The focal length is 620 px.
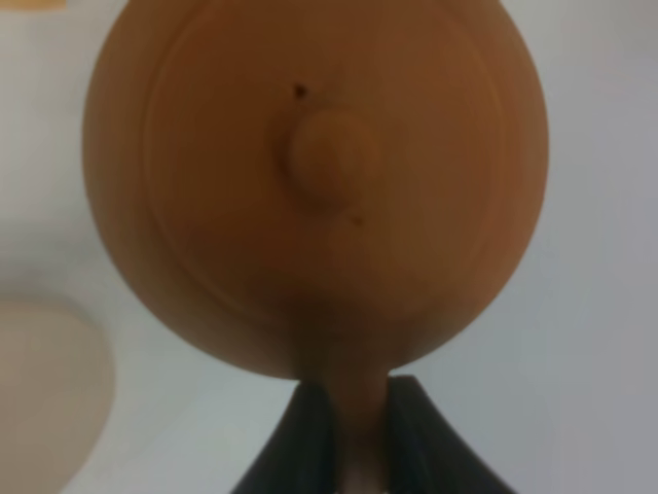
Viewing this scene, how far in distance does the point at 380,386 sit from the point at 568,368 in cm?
24.3

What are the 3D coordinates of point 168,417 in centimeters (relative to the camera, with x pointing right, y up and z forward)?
(-8.6, -8.9, 33.1)

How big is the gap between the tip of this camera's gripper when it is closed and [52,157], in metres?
0.152

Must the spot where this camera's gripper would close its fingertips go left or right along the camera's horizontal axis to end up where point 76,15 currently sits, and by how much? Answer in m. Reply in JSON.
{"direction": "left", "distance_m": 0.084}

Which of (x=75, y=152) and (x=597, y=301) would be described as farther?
(x=597, y=301)

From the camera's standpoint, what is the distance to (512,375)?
13.43 inches

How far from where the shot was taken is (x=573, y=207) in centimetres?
31.6

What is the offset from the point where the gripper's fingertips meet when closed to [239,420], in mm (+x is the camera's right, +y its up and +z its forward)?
(-59, -76, 267)

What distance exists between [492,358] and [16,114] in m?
0.260

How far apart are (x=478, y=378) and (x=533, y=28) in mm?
186

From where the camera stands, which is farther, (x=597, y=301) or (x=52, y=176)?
(x=597, y=301)

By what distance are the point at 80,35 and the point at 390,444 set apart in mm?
171

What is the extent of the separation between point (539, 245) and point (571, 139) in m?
0.055

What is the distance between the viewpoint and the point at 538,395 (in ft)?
1.098

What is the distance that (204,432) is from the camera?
36.4 cm

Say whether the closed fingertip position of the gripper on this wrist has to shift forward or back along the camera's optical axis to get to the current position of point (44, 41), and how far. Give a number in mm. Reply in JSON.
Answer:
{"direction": "forward", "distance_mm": 78}

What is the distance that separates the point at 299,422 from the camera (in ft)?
0.321

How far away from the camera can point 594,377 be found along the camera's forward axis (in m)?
0.318

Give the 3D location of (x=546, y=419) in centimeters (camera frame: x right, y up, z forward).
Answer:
(11.3, -9.0, 33.3)

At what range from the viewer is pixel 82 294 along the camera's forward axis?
0.254m

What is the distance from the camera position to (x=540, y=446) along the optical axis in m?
0.336

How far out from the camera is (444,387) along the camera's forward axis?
363 mm

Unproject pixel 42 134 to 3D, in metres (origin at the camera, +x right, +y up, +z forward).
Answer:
(-0.097, 0.038, 0.212)

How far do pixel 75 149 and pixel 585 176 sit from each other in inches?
9.17

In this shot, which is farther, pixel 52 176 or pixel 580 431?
pixel 580 431
